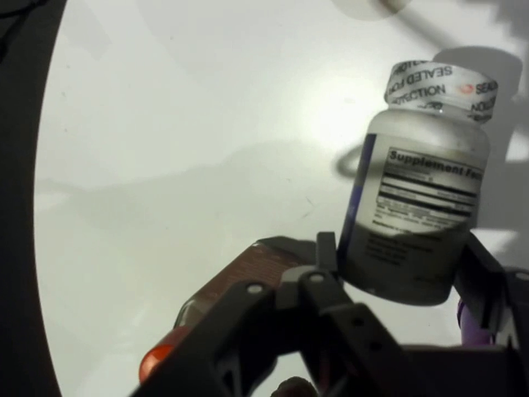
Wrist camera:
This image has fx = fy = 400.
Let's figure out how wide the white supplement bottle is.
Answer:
43mm
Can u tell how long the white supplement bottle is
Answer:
83mm
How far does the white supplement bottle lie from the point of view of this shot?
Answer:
134mm
